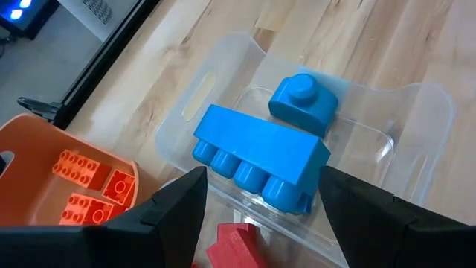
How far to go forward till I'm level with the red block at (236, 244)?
Looks like 0.043 meters.
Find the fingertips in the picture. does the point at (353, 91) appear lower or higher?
In the picture, the point at (353, 91) appears higher than the fingertips.
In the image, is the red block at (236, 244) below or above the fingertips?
In the image, the red block at (236, 244) is below the fingertips.
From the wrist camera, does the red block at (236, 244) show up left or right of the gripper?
Confirmed: left.
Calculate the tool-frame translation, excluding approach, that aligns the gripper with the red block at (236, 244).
It's 0.013 meters left and 0.081 meters down.
